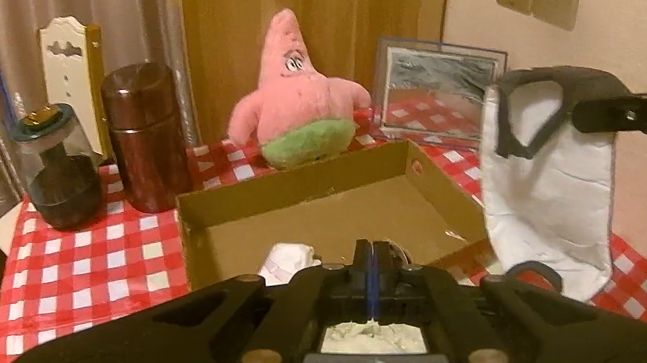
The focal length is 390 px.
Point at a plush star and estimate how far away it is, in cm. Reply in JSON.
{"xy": [295, 97], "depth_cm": 54.0}
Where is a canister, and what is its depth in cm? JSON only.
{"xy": [145, 138], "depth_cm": 44.2}
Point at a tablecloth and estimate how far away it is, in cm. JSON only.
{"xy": [100, 267], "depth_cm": 39.0}
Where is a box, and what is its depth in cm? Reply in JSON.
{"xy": [329, 211], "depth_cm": 52.0}
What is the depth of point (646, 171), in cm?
44.0
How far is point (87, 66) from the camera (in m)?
0.780
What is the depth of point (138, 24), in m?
1.132
